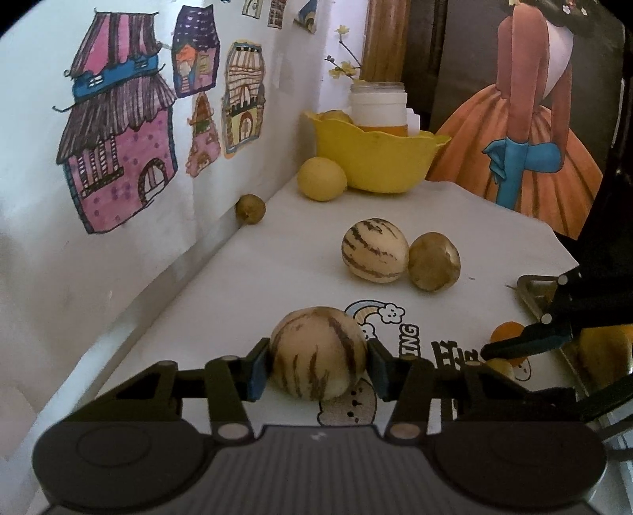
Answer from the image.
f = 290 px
Can you tell me whether the yellow bowl or the metal tray is closer to the camera?
Going with the metal tray.
How much jaw opening does the lemon require?
About 6.3cm.
Looking at this photo, what's the depth of the lemon?
Its depth is about 34.2cm.
Measure how far the white jar at <378, 105> and the metal tray at <531, 287> are from each other.
~29.3cm
Depth estimate for the white jar, please.
About 34.0cm.
Between the small brown fruit at <250, 208> and the brown round fruit at <433, 261>, what's closest to the camera?
It's the brown round fruit.
